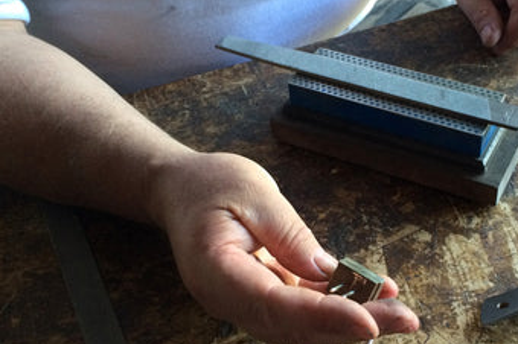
Prompt: How long does the blue whetstone at 396,110 measure from end to end?
a) 13.4 inches
b) 6.1 inches
c) 9.0 inches
d) 4.1 inches
Response: b

Prompt: Straight-line distance, the wooden stone base at 410,159 to the blue whetstone at 396,110?
a) 1.5 inches
b) 0.7 inches
Response: a

